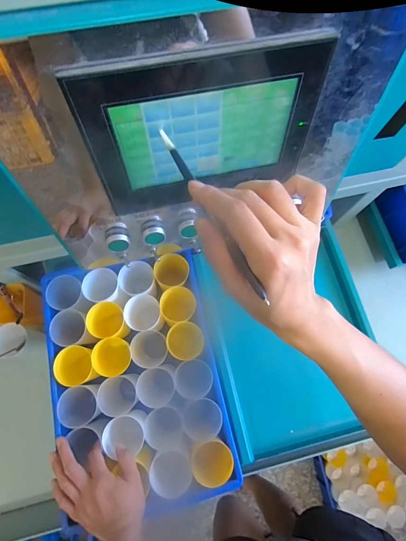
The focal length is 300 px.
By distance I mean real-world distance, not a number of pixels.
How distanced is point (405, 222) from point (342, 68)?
48.0 centimetres

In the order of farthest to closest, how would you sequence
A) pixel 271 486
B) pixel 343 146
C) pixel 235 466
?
pixel 271 486 > pixel 235 466 > pixel 343 146

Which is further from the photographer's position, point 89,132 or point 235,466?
point 235,466

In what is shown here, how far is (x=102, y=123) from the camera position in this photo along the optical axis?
0.775 ft

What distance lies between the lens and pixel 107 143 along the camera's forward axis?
9.96 inches

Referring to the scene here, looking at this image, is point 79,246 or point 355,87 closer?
point 355,87

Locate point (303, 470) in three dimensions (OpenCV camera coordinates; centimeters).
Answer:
(36.2, 72.4, 107.8)

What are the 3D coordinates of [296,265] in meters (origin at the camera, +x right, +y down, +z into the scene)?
(0.065, -0.003, 0.208)

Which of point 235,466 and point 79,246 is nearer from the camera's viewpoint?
point 235,466

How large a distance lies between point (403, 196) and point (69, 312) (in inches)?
26.97

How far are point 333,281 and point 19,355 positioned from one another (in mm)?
711

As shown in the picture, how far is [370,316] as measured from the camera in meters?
0.708

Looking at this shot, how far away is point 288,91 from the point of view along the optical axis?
0.823 feet

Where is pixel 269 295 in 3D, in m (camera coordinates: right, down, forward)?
(0.047, 0.018, 0.211)

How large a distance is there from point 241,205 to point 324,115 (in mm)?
160

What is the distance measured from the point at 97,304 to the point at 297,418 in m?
0.433

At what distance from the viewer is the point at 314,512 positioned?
0.568 m

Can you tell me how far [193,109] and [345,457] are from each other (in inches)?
45.24

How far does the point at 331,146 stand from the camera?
0.325 m

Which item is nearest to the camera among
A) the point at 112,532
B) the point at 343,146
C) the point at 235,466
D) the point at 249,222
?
the point at 249,222

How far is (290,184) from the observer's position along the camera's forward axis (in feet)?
0.767

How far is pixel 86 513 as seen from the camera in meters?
0.416

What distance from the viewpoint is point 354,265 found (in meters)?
0.732
